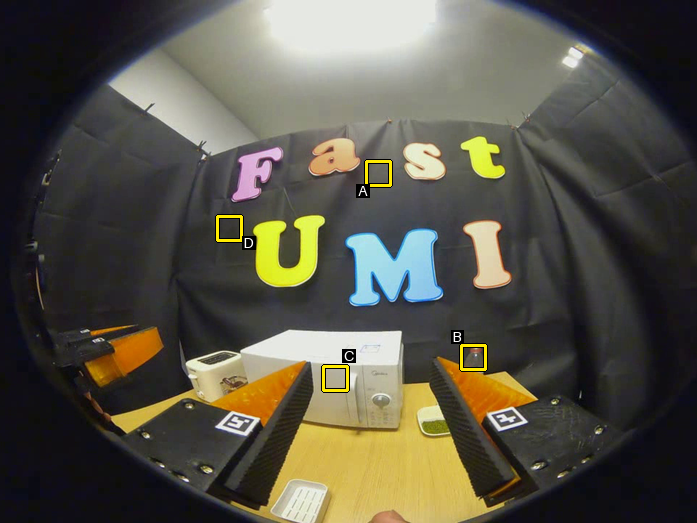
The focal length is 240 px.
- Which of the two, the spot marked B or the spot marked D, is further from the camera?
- The spot marked D.
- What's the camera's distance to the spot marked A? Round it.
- 0.93 metres.
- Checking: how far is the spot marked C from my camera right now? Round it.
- 0.48 metres.
